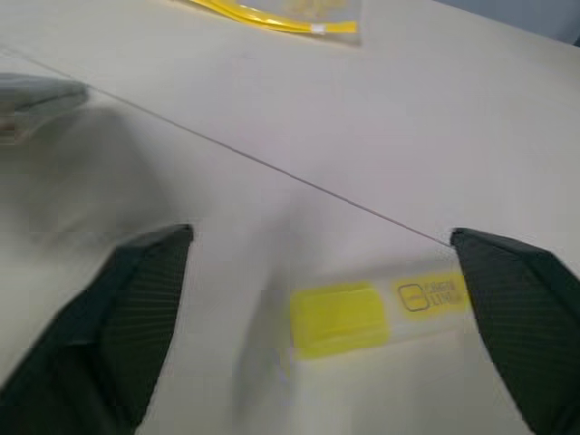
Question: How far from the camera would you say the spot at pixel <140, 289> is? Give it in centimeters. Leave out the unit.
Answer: 6.8

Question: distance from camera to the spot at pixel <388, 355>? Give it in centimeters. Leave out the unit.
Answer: 13.9

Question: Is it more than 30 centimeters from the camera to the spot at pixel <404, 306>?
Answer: No

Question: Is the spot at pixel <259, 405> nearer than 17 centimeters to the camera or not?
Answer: Yes

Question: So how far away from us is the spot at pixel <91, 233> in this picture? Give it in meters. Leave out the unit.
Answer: 0.156

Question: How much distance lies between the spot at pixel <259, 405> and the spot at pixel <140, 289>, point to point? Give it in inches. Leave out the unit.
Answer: 3.1

